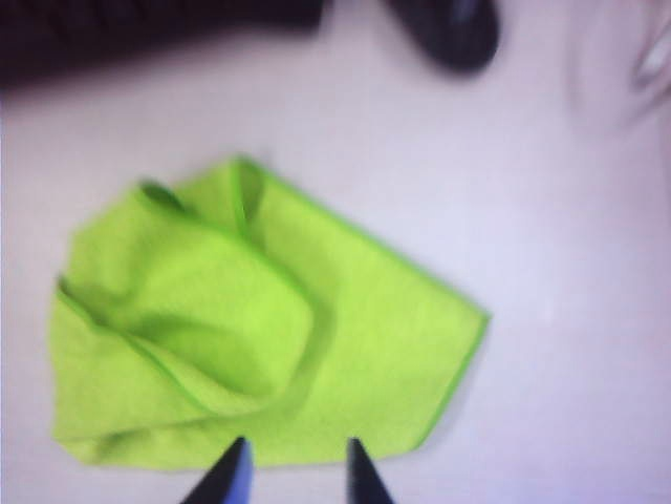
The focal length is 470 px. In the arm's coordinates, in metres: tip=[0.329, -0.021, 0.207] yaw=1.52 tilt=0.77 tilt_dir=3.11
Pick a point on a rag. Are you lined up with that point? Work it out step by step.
Rag: at (253, 327)
Spot straight below the gripper: (330, 405)
Gap right in the picture ~ -0.043 m
Gap up in the picture ~ 0.041 m
Picture right, in the arm's axes = (cos(yaw), sin(yaw)) = (cos(1.52), sin(1.52)) = (0.051, 0.999)
Picture up, in the arm's axes = (-sin(yaw), cos(yaw)) = (-0.999, 0.051)
Move = gap right * picture right + gap up * picture up = -0.043 * (0.051, 0.999) + 0.041 * (-0.999, 0.051) = (-0.043, -0.041) m
New position = tip + move = (0.329, -0.021) + (-0.043, -0.041) = (0.286, -0.062) m
Length of the move = sqrt((-0.043)**2 + (-0.041)**2) = 0.059 m
Lined up (within 0.02 m)? 0.059 >= 0.02, so no
